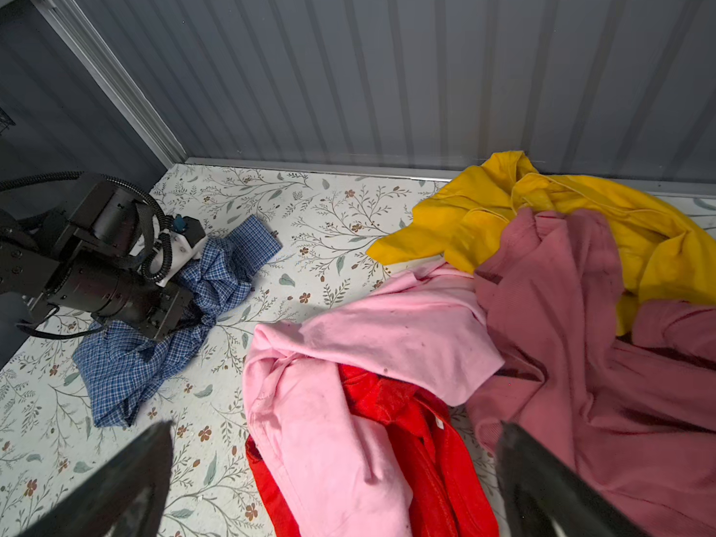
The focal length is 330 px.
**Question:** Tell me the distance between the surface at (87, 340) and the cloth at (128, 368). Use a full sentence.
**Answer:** The distance from the surface at (87, 340) to the cloth at (128, 368) is 3.5 in.

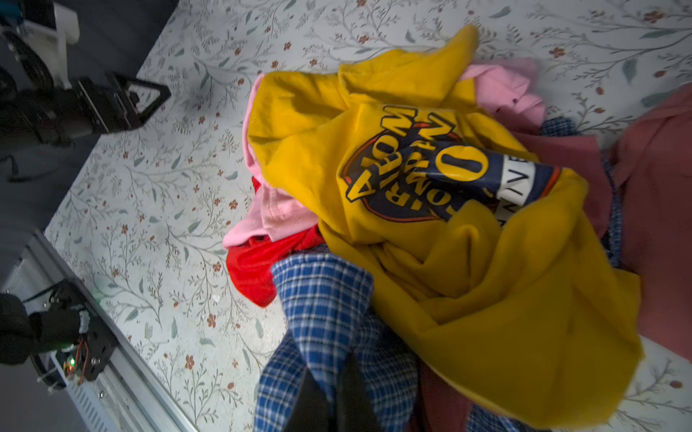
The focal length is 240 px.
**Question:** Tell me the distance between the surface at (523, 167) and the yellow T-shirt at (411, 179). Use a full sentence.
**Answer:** The distance from the surface at (523, 167) to the yellow T-shirt at (411, 179) is 2.7 in.

